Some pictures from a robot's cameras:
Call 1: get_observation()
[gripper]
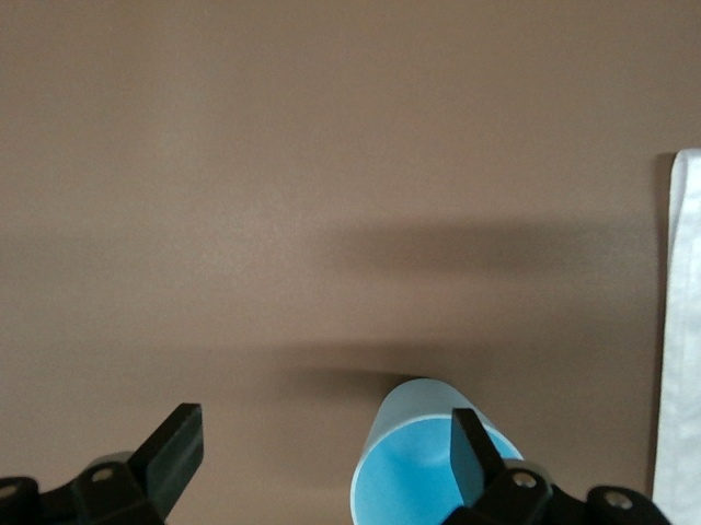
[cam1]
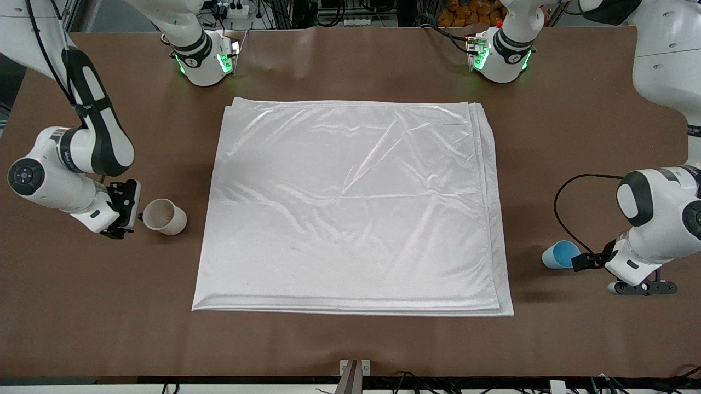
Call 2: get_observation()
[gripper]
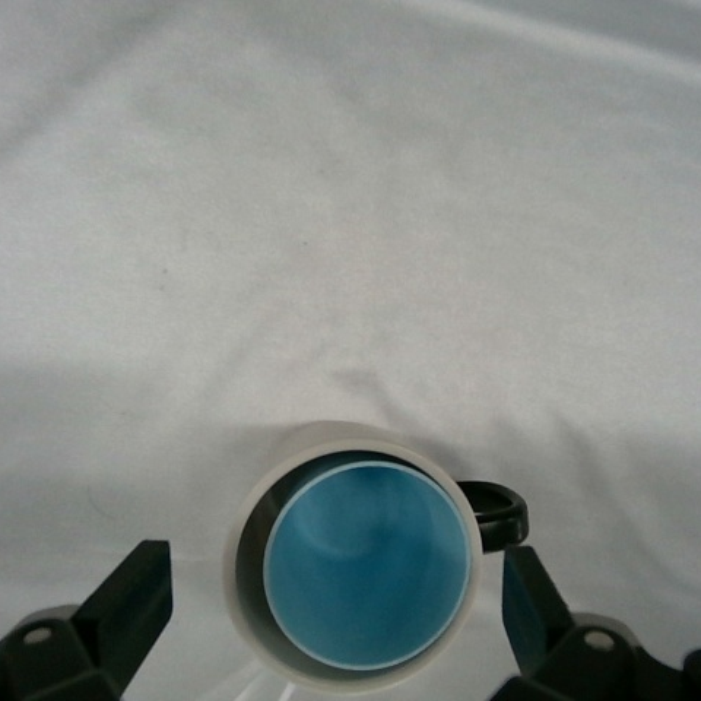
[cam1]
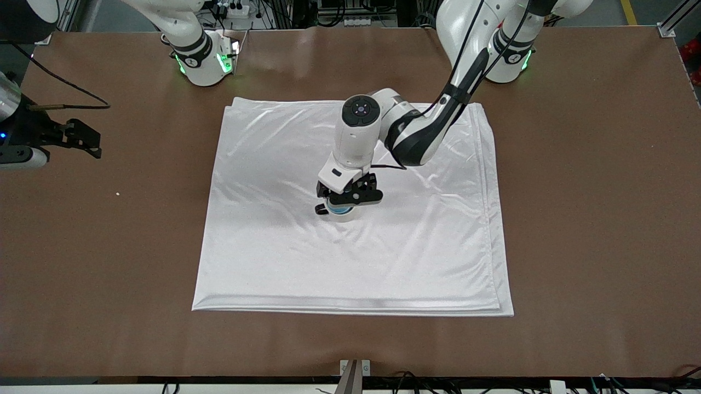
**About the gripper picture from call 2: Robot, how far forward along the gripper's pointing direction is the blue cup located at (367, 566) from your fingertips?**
3.7 inches

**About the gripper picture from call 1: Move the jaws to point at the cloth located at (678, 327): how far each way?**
7.8 inches to the right; 0.8 inches up

